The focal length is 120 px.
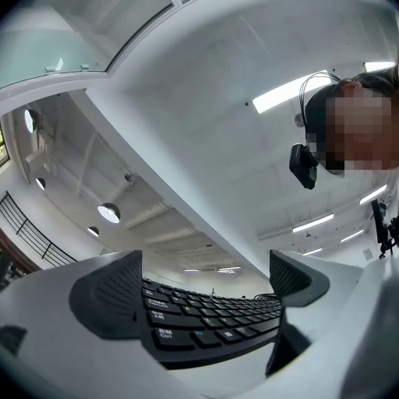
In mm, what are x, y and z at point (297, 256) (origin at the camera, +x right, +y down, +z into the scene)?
(82, 50, 75)

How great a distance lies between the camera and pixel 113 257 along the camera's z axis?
75mm

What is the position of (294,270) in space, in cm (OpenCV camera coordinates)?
(7.0, 5.4, 6.5)

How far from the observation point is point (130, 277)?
0.078 metres

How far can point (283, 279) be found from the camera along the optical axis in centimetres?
7.5

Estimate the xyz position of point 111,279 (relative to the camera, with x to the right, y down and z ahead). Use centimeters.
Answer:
(-5.7, 5.1, 5.8)

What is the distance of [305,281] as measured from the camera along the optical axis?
52mm

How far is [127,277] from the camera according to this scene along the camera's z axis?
7.5cm

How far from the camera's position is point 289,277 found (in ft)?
0.225

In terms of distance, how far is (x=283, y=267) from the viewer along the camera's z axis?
7.8 cm

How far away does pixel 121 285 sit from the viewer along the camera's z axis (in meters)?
0.067

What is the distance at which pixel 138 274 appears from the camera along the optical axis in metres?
0.091
